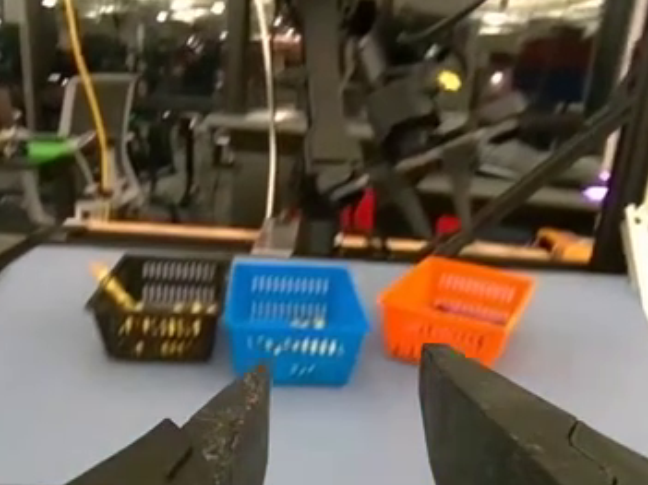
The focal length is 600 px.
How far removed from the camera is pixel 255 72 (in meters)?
1.189

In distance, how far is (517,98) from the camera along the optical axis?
19.90 inches

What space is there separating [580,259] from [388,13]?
1.559 feet

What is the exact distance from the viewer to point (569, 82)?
3677 mm

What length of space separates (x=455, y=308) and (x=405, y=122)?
0.224 metres

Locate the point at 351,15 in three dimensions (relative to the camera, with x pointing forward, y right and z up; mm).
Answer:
(566, 24, 210)

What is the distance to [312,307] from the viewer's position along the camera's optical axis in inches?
23.46

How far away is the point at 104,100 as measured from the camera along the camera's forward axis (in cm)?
253.0

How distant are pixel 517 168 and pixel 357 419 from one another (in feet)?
2.834

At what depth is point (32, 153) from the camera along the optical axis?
1.989 meters

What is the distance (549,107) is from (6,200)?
3.279 m

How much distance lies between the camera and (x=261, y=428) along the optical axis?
8.5 cm

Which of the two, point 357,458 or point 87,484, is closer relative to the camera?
point 87,484

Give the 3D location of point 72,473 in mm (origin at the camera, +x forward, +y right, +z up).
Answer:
(350, -154, -142)

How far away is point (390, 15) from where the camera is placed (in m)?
0.500

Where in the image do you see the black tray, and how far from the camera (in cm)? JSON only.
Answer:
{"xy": [163, 268], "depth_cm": 60.8}

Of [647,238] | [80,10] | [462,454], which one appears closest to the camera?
[462,454]

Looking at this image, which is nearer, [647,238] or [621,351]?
[621,351]
